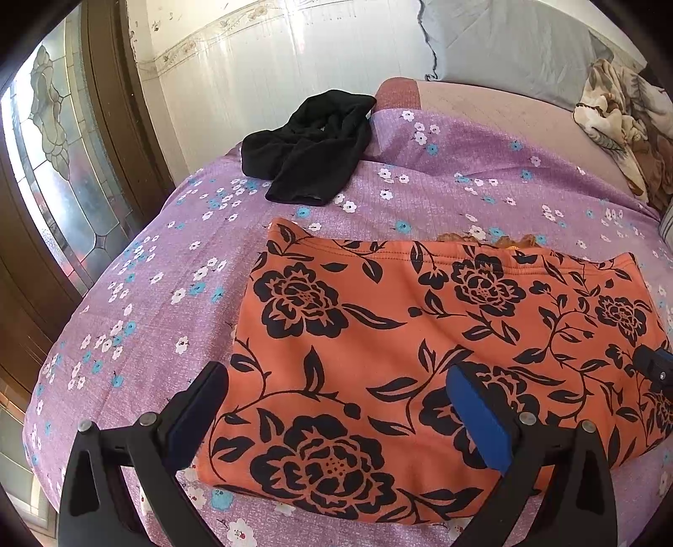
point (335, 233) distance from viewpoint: 332 millimetres.
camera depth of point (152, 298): 291 millimetres.
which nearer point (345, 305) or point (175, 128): Point (345, 305).
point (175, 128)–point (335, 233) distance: 1003 millimetres.
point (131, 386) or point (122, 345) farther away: Point (122, 345).
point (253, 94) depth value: 659 millimetres.
